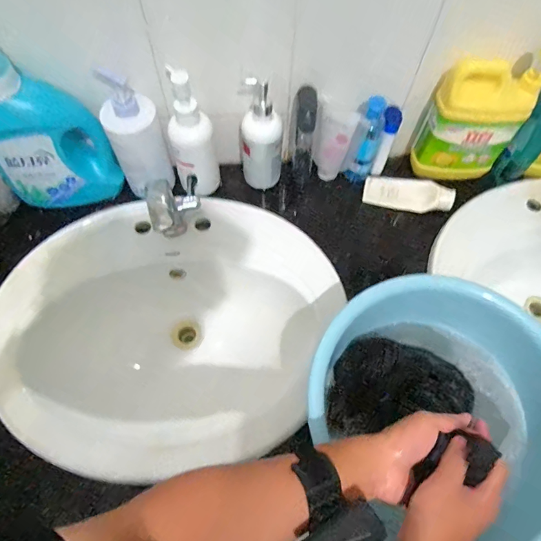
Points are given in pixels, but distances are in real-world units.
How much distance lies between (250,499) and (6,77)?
1.953 ft

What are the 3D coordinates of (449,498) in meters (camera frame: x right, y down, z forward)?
(0.163, 0.208, 0.355)

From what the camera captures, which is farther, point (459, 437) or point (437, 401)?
point (437, 401)

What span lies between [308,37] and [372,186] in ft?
0.912

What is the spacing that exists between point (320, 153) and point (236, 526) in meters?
0.591

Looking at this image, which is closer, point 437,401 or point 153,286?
point 437,401

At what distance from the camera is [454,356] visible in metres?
0.585

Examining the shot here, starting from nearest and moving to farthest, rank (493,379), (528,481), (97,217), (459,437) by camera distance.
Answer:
(459,437), (528,481), (493,379), (97,217)

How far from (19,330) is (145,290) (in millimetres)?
191

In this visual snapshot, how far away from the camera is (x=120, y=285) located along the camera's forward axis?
2.190 feet

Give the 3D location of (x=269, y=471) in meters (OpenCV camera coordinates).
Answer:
(-0.001, 0.184, 0.361)

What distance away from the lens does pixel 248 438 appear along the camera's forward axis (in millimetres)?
548

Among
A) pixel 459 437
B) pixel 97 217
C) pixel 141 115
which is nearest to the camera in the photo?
pixel 459 437

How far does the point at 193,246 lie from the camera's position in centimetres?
70.2

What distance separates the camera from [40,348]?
2.010 ft

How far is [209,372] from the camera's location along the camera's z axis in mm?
697

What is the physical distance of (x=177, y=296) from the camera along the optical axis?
0.707 metres

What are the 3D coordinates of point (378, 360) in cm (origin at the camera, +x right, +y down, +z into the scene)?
(14.8, 12.4, 54.3)

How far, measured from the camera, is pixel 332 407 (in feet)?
1.790

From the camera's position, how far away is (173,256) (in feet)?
2.267

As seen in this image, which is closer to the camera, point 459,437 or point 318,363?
point 459,437

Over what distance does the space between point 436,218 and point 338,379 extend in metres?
0.369

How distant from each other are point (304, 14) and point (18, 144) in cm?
44.3
